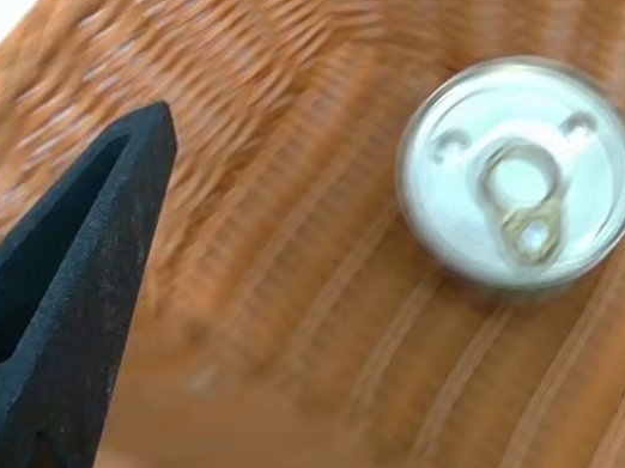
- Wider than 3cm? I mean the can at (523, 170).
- yes
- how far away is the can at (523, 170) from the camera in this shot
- approx. 22.7cm
